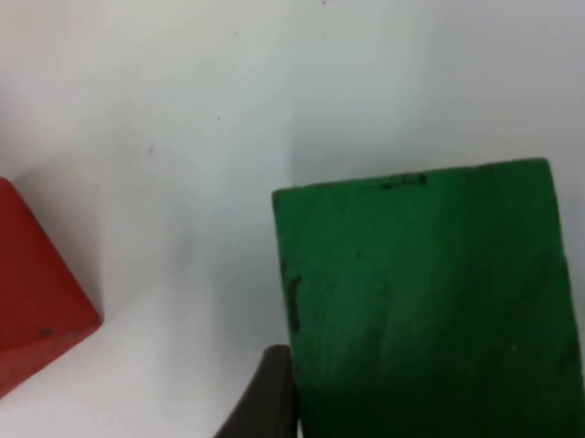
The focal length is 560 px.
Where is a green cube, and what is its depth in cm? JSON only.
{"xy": [420, 302], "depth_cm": 9.8}
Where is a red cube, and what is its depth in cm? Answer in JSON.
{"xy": [32, 302], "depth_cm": 13.0}
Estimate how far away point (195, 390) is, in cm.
15.4
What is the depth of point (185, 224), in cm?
15.7
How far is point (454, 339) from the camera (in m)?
0.097
